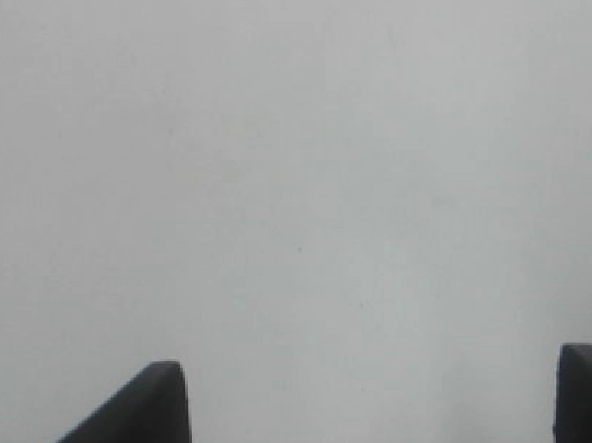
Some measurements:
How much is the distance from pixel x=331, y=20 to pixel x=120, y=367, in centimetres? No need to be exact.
21 centimetres
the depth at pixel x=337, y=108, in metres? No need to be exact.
0.38 metres
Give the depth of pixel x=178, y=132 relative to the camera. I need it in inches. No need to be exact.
15 inches
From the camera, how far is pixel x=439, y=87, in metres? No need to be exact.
0.38 metres
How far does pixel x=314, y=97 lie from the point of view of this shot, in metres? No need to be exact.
0.39 metres
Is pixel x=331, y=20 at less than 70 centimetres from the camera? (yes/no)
yes
